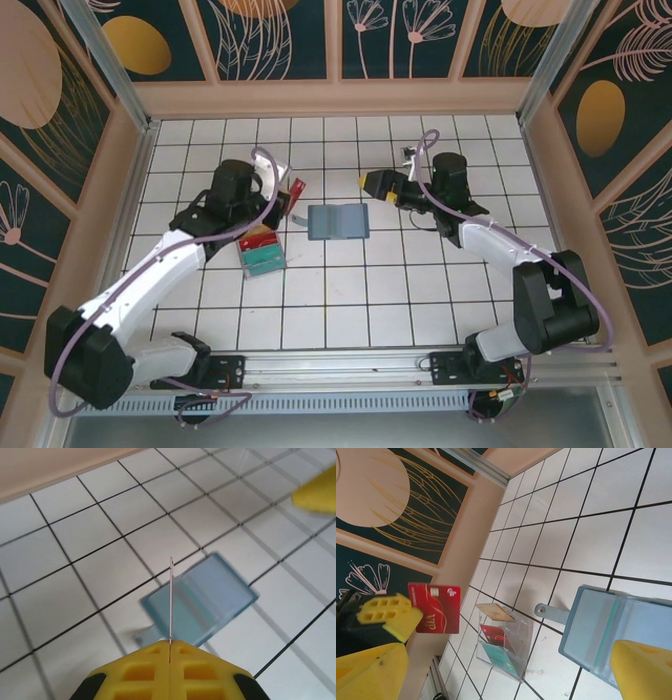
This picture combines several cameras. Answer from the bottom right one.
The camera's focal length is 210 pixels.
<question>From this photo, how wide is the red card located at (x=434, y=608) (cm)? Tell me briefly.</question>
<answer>Somewhere near 4.7 centimetres.</answer>
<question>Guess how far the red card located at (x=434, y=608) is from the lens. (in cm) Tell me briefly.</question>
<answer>About 23.2 centimetres from the camera.</answer>
